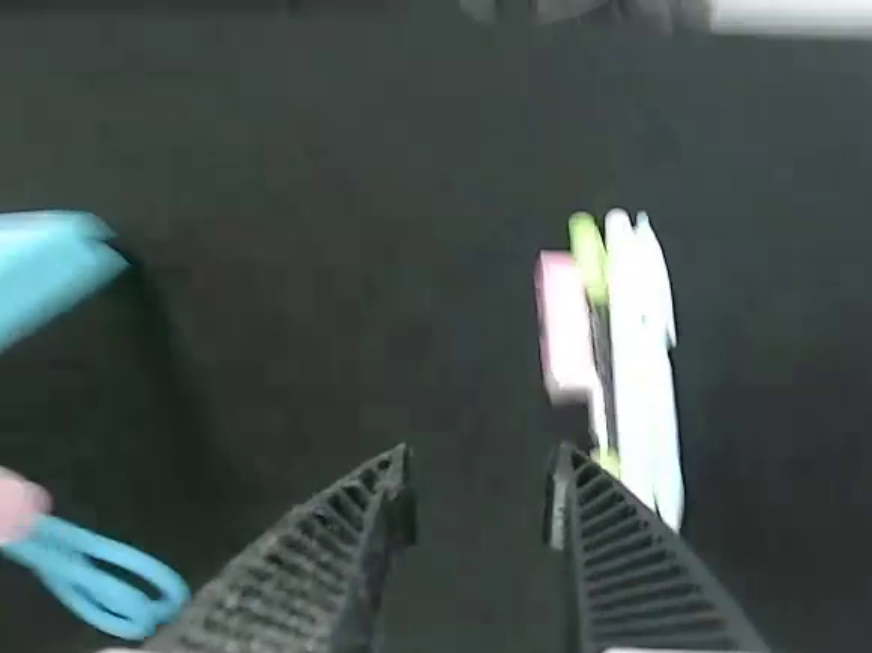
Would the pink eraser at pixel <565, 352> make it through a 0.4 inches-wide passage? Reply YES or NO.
NO
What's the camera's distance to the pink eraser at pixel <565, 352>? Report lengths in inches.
The range from the camera to the pink eraser at pixel <565, 352> is 11 inches.
